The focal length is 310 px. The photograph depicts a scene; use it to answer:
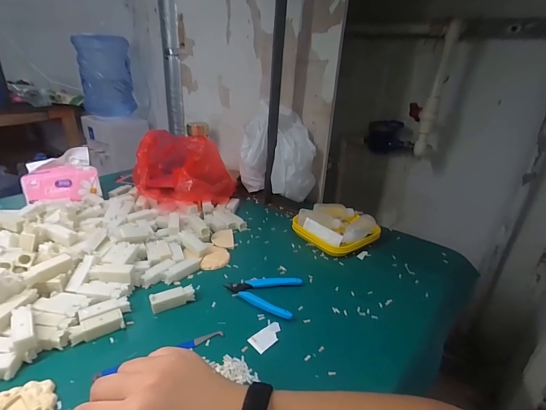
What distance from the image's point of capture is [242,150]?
2.382 ft

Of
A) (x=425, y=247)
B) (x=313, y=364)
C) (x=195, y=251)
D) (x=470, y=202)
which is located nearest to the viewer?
(x=313, y=364)

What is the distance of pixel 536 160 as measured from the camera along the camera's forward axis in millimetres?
761

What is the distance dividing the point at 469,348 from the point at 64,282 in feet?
3.68

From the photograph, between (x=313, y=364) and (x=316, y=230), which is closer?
(x=313, y=364)

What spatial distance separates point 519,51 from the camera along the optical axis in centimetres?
81.3

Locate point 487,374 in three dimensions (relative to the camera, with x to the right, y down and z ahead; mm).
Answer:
(650, 512, 946)

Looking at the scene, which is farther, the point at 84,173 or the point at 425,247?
the point at 84,173

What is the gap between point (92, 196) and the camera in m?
0.72

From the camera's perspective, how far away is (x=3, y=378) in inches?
13.35

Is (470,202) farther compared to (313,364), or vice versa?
(470,202)

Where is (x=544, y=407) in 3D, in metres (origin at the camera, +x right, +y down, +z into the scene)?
(0.742, 0.552, 0.852)

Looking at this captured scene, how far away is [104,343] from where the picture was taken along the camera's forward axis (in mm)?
396

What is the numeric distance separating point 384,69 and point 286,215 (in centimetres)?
57.0

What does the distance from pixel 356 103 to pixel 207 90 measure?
48.1cm

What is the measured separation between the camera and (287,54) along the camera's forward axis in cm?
76.1

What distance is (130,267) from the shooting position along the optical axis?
18.89 inches

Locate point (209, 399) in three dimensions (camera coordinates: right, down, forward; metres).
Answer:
(-0.051, 0.155, 0.250)

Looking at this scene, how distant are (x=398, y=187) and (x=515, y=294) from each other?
467 mm

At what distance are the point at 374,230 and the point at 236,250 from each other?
27.8 cm

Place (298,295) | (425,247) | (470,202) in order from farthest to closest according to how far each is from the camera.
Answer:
(470,202) → (425,247) → (298,295)

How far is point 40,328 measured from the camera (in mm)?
387
